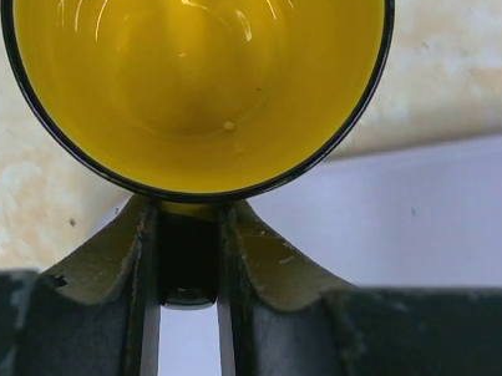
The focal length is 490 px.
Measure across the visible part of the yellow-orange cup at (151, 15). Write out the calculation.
Actual size: about 8.7 cm
Endpoints: (1, 15), (393, 15)
Size in the image = 393 - 1 = 392 px
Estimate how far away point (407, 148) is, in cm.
24.4
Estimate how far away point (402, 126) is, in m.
0.24
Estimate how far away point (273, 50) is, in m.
0.14
